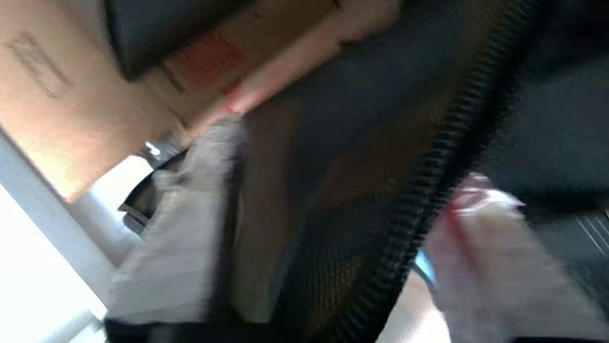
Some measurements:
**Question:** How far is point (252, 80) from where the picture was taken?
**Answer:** roughly 439 millimeters

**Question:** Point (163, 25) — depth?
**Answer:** roughly 314 millimeters

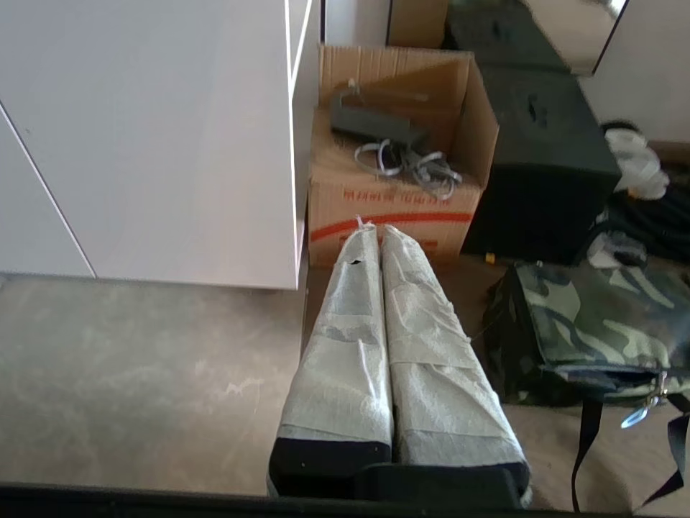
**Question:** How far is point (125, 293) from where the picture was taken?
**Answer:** roughly 928 millimeters

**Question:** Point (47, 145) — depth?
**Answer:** roughly 602 millimeters

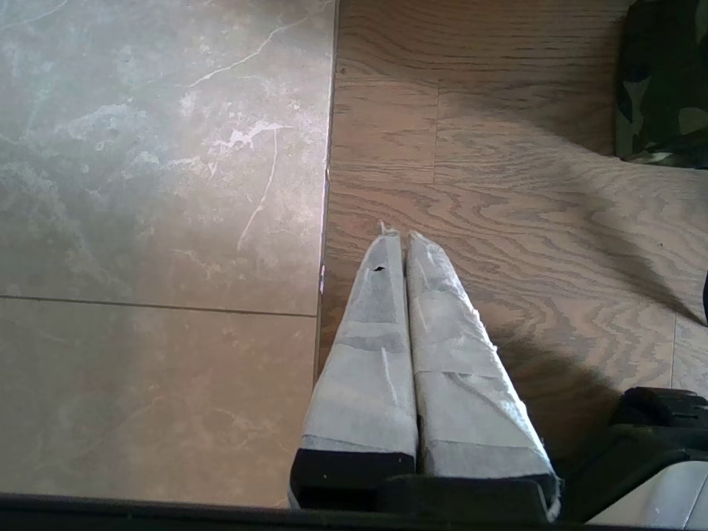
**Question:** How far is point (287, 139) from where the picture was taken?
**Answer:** roughly 597 millimeters

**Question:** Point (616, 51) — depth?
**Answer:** roughly 589 millimeters

